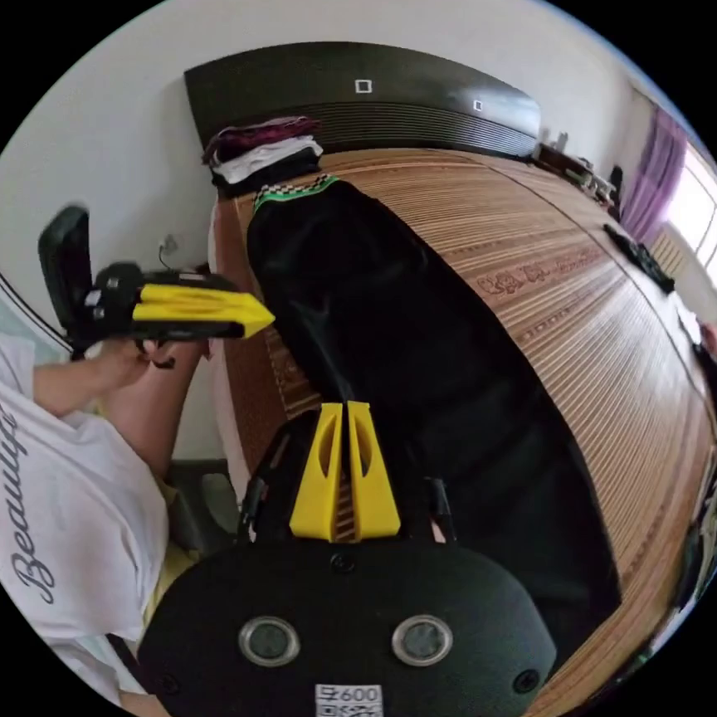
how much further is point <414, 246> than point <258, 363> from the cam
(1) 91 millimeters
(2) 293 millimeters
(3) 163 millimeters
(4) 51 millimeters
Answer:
1
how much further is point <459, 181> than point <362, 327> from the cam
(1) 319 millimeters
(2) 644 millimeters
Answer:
1
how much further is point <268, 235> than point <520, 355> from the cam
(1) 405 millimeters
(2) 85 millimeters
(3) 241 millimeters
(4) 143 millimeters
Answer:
4
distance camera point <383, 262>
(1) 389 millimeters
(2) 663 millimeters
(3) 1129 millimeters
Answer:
1
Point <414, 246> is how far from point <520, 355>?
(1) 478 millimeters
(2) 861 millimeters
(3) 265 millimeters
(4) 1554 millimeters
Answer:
3
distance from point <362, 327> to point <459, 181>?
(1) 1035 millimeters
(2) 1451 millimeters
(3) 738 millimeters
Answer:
3
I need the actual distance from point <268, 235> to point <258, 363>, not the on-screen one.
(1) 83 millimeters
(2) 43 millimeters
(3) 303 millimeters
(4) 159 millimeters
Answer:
3
